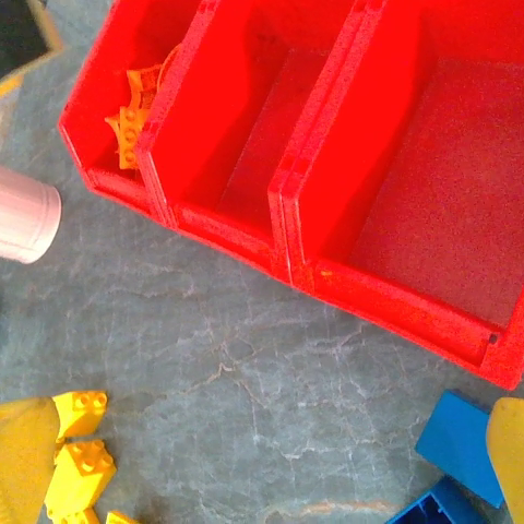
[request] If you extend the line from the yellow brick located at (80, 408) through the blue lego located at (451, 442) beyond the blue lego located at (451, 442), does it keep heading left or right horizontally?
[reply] right
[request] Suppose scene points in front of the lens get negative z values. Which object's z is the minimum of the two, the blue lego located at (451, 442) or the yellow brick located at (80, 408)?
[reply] the yellow brick
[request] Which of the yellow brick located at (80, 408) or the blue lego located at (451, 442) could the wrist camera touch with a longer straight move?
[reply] the yellow brick
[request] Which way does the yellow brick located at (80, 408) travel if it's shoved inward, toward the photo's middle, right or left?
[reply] right
